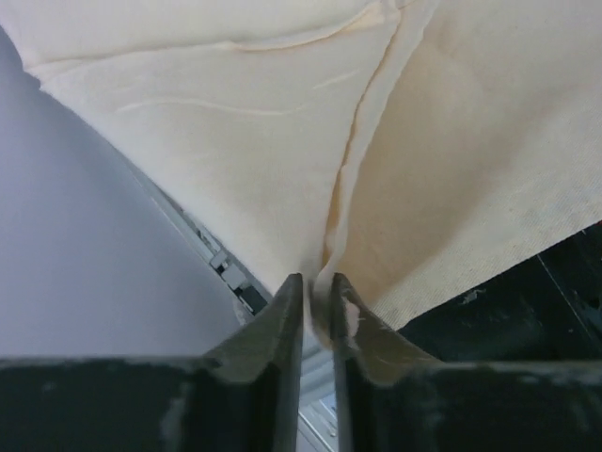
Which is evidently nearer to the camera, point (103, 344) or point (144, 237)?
point (103, 344)

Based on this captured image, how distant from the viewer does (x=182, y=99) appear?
25.2 centimetres

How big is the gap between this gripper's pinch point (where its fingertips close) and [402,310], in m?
0.040

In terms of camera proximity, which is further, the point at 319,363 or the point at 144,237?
the point at 144,237

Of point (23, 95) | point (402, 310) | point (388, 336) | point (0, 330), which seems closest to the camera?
point (388, 336)

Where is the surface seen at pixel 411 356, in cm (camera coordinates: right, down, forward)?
(2.0, 2.4, 7.3)

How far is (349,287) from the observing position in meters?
0.120

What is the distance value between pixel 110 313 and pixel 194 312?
8.4 centimetres

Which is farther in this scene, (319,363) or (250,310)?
(250,310)

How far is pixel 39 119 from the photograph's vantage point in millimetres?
449

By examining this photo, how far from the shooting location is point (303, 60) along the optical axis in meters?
0.231

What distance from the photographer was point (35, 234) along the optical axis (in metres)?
0.383

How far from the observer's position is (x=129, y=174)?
1.586 feet

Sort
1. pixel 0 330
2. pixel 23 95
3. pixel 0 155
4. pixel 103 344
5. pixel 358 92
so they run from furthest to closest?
pixel 23 95, pixel 0 155, pixel 103 344, pixel 0 330, pixel 358 92

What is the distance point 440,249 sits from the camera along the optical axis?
15.8 cm

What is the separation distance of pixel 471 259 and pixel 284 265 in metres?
0.096

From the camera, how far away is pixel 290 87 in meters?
0.232

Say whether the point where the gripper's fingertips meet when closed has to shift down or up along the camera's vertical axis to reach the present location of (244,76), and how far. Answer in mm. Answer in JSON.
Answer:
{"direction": "up", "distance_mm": 107}

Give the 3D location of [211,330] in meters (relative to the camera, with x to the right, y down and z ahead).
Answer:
(-0.096, 0.112, 0.443)

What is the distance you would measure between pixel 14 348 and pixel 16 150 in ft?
0.660

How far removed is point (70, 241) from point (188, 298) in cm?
12.7

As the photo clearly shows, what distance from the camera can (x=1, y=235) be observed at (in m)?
0.366

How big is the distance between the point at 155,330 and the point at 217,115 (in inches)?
9.88

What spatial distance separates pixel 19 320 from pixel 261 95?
27.6cm

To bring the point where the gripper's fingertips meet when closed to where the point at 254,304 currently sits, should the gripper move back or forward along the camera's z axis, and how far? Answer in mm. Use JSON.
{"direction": "forward", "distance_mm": 285}

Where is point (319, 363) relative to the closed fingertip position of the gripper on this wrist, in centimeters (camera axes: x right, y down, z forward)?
(1.2, 11.3, 23.9)

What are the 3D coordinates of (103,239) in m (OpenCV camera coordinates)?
(-0.200, 0.014, 0.422)
